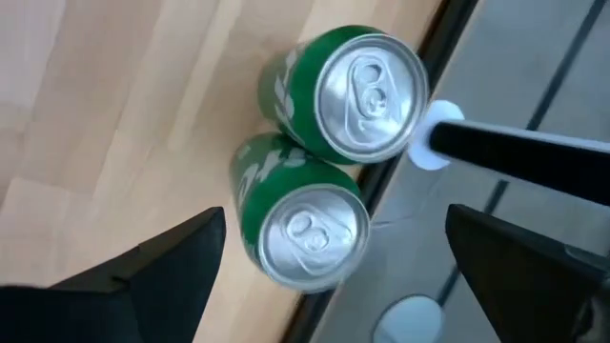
| required lateral move for the green Sprite can near (301, 212) | left |
| measured depth of the green Sprite can near (301, 212) (cm) | 13.5 |
